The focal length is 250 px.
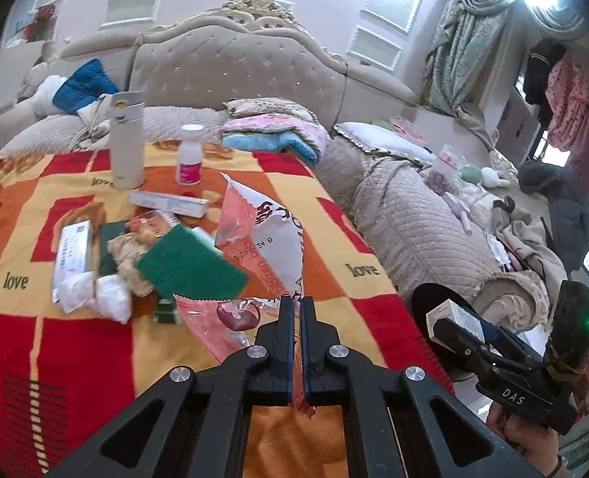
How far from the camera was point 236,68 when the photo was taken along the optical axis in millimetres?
1236

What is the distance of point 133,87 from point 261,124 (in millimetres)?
1050

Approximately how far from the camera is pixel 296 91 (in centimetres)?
143.9

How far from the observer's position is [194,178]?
41.5 cm

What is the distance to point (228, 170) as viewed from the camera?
49.4 centimetres

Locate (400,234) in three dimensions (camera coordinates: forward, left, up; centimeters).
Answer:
(103.9, -47.8, 2.4)

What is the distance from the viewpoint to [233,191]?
0.484 feet

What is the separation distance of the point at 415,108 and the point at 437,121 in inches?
11.74

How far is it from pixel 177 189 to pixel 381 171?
3.667ft

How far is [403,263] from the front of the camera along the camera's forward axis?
39.27 inches

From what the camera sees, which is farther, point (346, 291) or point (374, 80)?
point (374, 80)

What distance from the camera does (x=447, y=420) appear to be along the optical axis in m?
0.047

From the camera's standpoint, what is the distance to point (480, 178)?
3.711 feet

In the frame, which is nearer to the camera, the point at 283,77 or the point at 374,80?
the point at 283,77

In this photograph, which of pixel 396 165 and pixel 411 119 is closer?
pixel 396 165

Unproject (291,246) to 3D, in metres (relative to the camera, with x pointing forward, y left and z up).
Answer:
(0.136, 0.002, -0.004)

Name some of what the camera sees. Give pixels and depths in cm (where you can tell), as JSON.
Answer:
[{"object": "long box", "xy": [171, 202], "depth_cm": 31.6}, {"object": "beige flask", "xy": [127, 140], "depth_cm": 31.3}, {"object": "quilted sofa", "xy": [410, 216], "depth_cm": 100.5}, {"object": "green sponge", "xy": [191, 264], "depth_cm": 21.5}, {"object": "small white bottle", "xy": [189, 160], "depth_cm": 39.1}, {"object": "flat white box", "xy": [73, 248]}]

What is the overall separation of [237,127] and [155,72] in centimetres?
84.9
